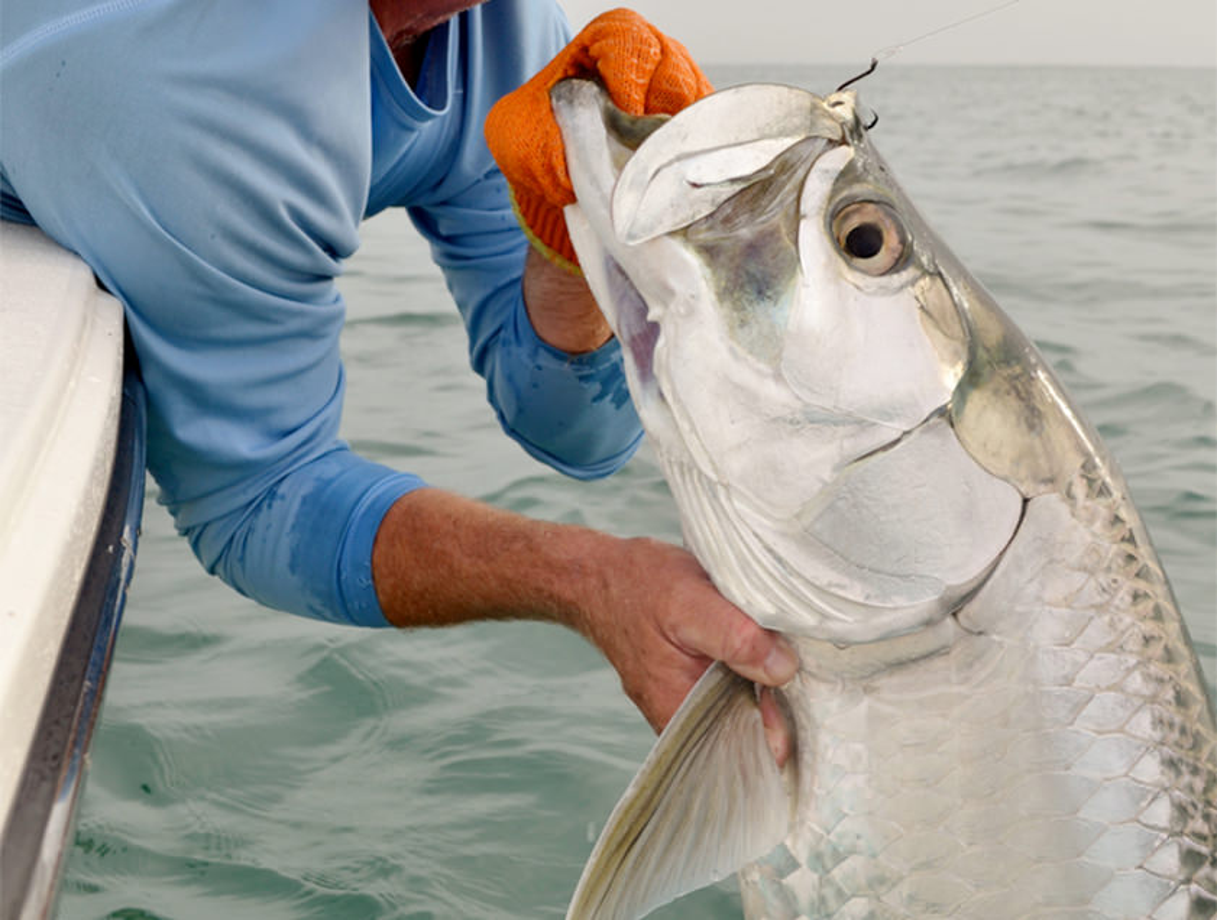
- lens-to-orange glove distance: 117.1 centimeters
